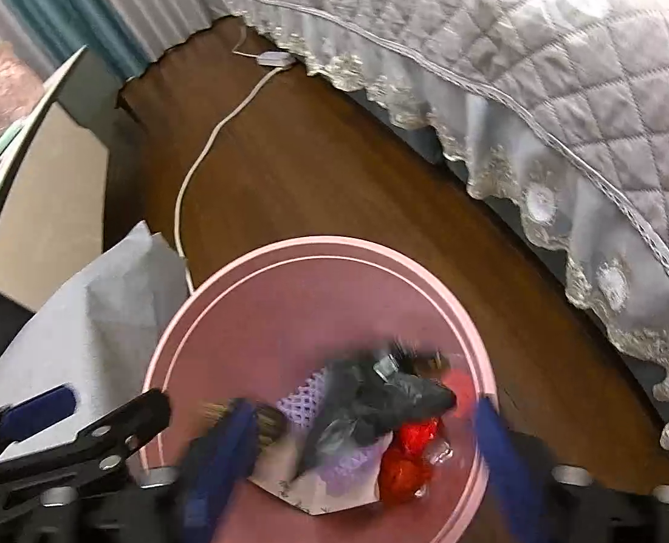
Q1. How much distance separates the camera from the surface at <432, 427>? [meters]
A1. approx. 0.343 meters

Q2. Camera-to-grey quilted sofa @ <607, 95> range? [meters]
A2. approx. 0.161 meters

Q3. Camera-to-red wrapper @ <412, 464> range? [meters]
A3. approx. 0.335 meters

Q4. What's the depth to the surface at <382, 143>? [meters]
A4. approx. 0.690 meters

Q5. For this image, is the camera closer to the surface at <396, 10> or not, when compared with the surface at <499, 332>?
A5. yes

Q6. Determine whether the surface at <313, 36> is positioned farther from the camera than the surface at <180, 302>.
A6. yes

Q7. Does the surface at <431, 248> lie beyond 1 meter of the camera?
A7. no

